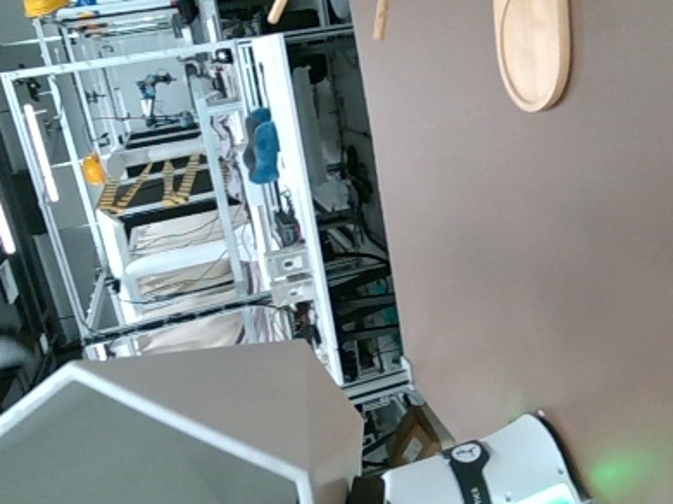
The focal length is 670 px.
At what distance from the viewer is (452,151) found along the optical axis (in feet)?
3.323

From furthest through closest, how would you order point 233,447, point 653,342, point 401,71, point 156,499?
point 401,71, point 653,342, point 156,499, point 233,447

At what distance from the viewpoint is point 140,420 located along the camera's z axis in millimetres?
180

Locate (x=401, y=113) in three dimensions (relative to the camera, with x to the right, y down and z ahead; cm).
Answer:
(12.0, -25.3, 122.0)

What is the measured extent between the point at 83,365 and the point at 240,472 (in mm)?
61

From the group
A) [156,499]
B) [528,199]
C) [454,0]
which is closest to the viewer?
[156,499]

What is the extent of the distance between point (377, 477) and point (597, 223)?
0.578 m

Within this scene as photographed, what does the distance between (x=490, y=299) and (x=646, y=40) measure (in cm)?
51.4

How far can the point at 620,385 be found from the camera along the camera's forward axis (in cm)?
68.9

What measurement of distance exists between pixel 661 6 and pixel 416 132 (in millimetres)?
653

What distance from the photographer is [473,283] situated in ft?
3.443

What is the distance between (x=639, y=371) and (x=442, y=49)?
21.38 inches

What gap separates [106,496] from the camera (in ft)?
0.584

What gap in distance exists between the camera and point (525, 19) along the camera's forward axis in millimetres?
688

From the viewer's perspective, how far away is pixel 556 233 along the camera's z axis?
75.5 centimetres

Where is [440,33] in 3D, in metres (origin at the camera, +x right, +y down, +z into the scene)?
(0.151, -0.315, 0.961)

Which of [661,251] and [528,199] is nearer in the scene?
[661,251]

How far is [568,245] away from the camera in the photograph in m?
0.735

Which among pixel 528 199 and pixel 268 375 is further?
pixel 528 199

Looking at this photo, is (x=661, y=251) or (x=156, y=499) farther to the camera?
(x=661, y=251)

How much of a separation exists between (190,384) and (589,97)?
58.3 cm

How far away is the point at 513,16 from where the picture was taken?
712 millimetres

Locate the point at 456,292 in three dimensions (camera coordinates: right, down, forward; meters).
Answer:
(0.206, 0.070, 1.132)
